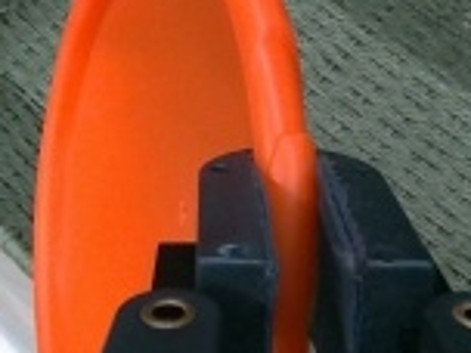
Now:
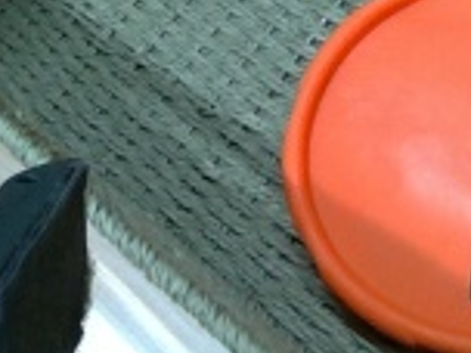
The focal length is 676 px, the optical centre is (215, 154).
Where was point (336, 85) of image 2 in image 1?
hidden
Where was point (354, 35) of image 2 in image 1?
hidden
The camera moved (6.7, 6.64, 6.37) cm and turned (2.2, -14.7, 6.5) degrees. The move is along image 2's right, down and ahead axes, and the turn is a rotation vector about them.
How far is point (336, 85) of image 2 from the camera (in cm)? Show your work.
Same point in image 1: hidden, so can't triangulate
Estimated depth: about 26.5 cm
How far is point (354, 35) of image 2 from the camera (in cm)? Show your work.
Same point in image 1: hidden, so can't triangulate
Estimated depth: about 26.6 cm
